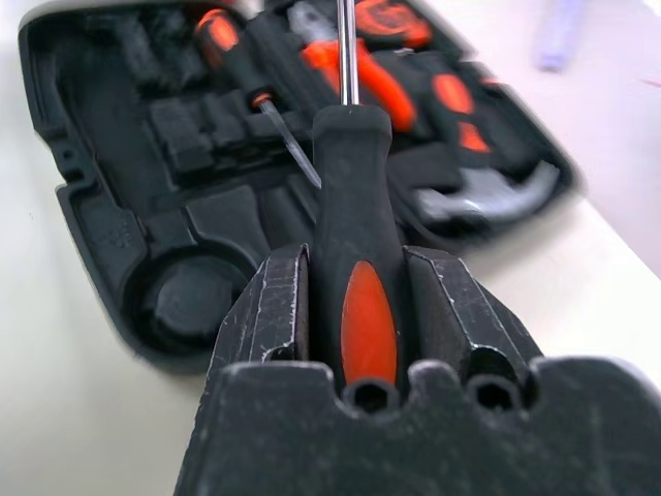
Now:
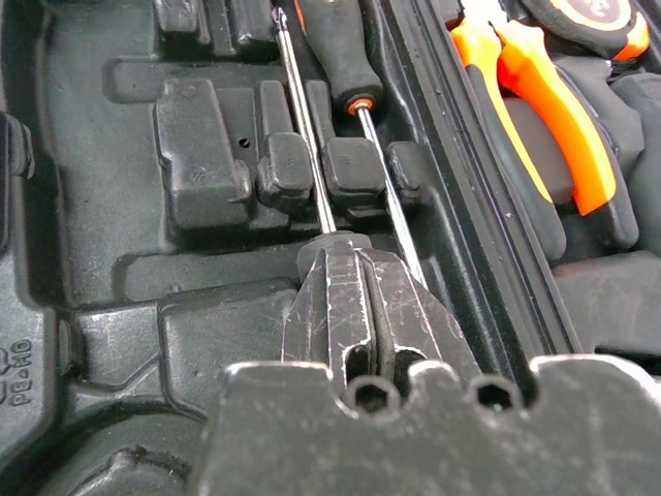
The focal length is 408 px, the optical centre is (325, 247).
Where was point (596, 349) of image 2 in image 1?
[417, 190]
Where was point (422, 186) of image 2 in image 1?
[302, 131]
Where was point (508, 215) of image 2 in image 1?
hidden
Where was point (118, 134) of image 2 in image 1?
[130, 140]
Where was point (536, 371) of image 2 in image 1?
on the gripper
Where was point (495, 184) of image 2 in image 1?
hidden
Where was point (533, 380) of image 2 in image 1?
on the gripper
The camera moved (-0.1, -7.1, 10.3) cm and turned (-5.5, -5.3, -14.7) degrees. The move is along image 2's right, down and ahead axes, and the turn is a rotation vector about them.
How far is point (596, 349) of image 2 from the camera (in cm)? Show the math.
Same point in image 1: (417, 190)
Lens distortion: small
Corrected for the turn = (417, 190) rotated by (5.5, 5.3, 14.7) degrees = (476, 179)
Shift in y = 179 - 349 = -170 px
Pixels from centre = 179 - 247 = -68 px
Depth = (focal length * move down - pixels from centre * move ahead) / shift = (408 * (-7.1) - (-68) * 10.3) / (-170) = (-2896.8 - (-700.4)) / (-170) = -2196.4 / (-170) = 12.9 cm
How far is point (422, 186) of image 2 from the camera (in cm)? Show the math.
Same point in image 1: (302, 131)
Lens distortion: small
Corrected for the turn = (302, 131) rotated by (5.5, 5.3, 14.7) degrees = (376, 90)
Shift in y = 90 - 186 = -96 px
Pixels from centre = 90 - 247 = -157 px
Depth = (focal length * move down - pixels from centre * move ahead) / shift = (408 * (-7.1) - (-157) * 10.3) / (-96) = (-2896.8 - (-1617.1)) / (-96) = -1279.7 / (-96) = 13.3 cm
